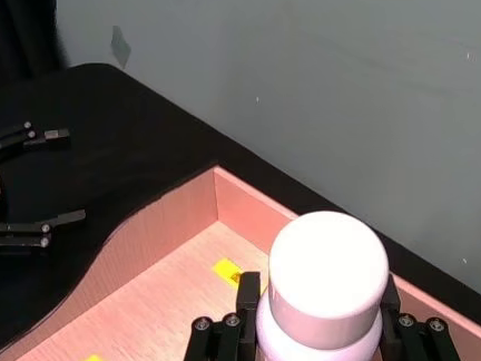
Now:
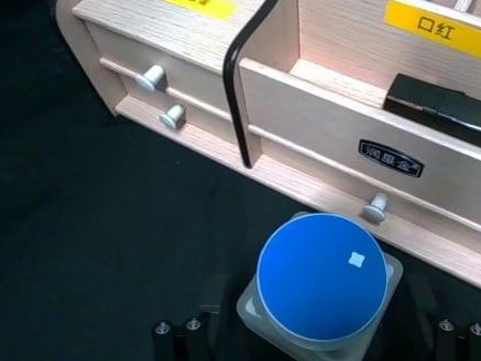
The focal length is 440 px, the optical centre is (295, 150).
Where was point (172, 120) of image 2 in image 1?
out of view
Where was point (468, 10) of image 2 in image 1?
out of view
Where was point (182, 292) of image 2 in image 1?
out of view
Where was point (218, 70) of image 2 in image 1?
out of view
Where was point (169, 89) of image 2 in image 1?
out of view
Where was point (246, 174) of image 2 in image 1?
out of view
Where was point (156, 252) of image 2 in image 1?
out of view
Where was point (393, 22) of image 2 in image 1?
out of view
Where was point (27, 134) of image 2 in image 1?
out of view
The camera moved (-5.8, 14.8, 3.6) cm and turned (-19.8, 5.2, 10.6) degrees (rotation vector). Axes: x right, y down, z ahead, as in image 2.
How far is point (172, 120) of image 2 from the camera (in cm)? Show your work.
Same point in image 1: out of view, so can't triangulate
Depth by eye ≈ 26.6 cm
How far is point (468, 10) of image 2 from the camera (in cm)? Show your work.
Same point in image 1: out of view, so can't triangulate
Depth by eye ≈ 20.8 cm
